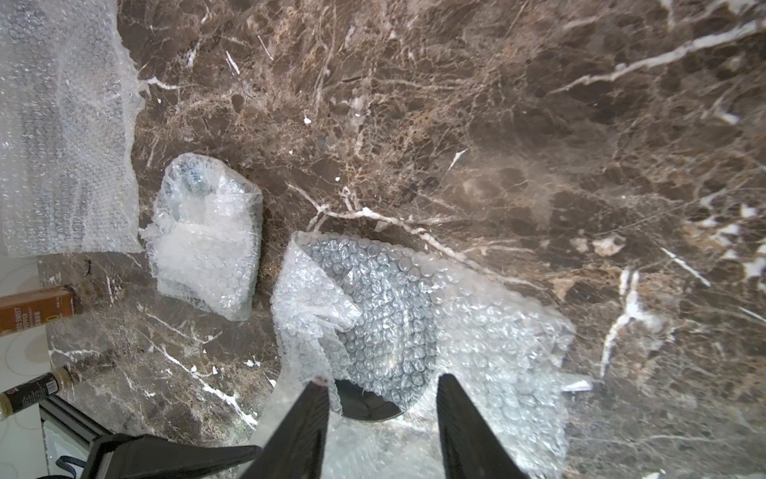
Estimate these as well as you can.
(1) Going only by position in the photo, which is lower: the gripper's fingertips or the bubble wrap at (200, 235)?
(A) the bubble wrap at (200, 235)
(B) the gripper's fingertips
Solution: (B) the gripper's fingertips
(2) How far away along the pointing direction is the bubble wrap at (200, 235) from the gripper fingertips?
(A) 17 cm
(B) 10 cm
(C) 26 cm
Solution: (A) 17 cm
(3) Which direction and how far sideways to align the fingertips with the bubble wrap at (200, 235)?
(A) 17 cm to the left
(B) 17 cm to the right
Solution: (A) 17 cm to the left
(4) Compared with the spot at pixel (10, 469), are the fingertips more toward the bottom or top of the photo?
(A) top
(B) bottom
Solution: (A) top
